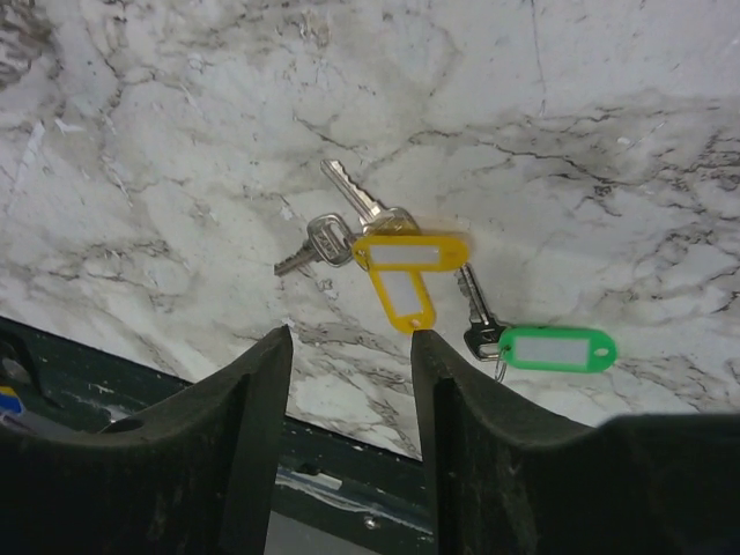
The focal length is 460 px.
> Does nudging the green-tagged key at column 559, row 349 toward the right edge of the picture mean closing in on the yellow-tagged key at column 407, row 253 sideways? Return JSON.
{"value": "no"}
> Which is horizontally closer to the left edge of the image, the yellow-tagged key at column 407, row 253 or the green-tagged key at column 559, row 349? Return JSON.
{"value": "the yellow-tagged key"}
